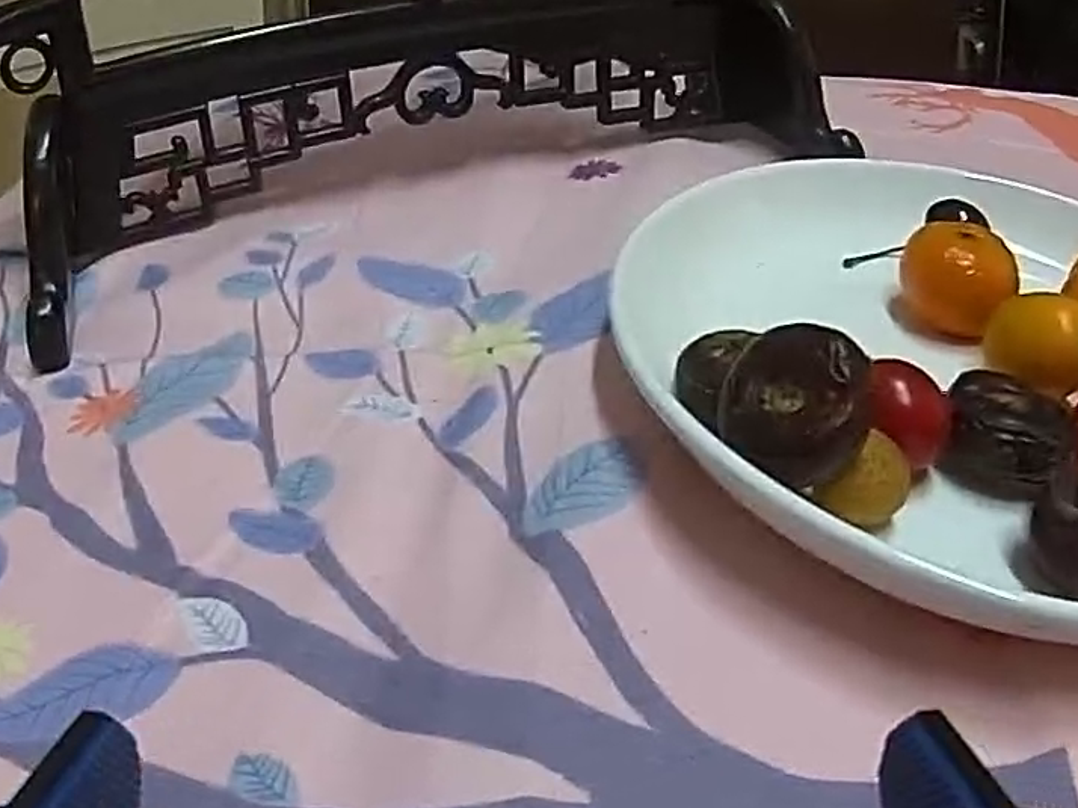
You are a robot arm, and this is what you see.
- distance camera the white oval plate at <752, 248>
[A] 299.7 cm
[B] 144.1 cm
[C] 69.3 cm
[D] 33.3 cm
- D
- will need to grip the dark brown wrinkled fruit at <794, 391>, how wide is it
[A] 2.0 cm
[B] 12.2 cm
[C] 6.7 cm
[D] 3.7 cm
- D
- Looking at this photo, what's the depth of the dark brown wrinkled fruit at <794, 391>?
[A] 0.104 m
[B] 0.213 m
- B
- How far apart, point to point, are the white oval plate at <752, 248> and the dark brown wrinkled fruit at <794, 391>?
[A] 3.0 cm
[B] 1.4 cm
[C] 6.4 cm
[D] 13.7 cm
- D
